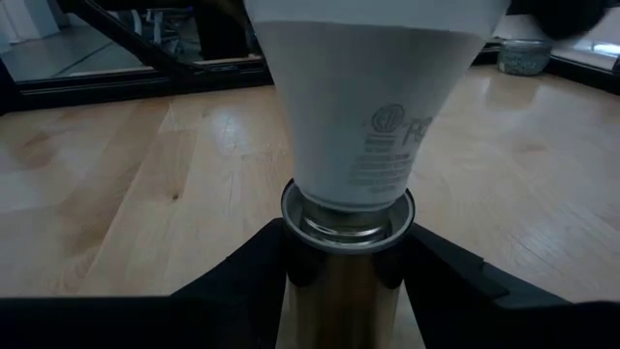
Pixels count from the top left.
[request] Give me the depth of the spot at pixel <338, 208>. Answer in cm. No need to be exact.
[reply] 8 cm
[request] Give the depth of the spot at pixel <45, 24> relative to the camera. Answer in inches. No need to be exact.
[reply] 136 in
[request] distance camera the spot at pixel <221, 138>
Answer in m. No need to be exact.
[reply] 0.31 m
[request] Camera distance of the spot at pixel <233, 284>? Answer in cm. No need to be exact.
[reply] 6 cm
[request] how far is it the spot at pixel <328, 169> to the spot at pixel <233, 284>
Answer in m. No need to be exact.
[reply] 0.03 m
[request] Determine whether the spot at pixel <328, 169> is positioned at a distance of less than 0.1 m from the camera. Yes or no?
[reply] yes
